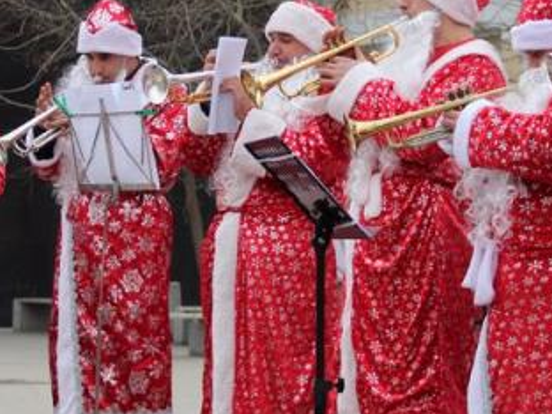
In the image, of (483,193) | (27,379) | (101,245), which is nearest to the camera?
(483,193)

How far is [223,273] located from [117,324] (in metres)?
0.64

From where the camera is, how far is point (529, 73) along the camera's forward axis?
24.0ft

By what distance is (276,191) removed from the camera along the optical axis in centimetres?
809

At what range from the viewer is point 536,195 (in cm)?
679

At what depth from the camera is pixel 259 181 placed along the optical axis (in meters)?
8.13

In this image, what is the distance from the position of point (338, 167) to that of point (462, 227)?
28.0 inches

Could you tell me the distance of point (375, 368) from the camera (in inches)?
298

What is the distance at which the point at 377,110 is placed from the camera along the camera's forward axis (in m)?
7.47

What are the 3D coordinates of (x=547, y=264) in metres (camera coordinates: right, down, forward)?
(0.91, 0.19, 6.72)

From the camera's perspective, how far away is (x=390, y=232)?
7.61 meters

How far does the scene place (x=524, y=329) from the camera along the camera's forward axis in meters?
6.72

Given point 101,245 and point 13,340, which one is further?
point 13,340

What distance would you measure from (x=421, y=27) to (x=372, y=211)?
0.76 meters

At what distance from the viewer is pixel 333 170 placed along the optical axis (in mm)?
8125

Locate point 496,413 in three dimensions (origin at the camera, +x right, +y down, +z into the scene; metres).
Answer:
(0.75, 0.70, 6.82)

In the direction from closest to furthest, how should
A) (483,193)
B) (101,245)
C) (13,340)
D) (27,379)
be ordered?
(483,193) < (101,245) < (27,379) < (13,340)

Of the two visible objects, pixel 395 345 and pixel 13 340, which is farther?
pixel 13 340

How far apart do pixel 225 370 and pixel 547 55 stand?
6.83 feet

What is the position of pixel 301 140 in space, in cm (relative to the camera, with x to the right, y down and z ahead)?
(10, -27, 811)

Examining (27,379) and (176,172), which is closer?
(176,172)

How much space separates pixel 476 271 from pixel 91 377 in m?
2.07

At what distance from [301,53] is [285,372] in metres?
1.32
